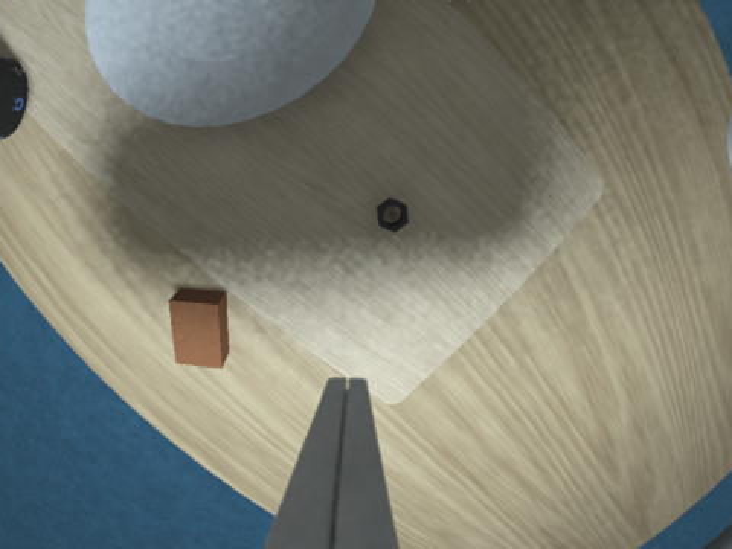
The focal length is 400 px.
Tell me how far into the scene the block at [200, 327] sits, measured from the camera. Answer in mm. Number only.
261

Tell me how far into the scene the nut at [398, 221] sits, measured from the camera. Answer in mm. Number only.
265

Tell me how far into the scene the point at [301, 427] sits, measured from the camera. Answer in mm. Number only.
325

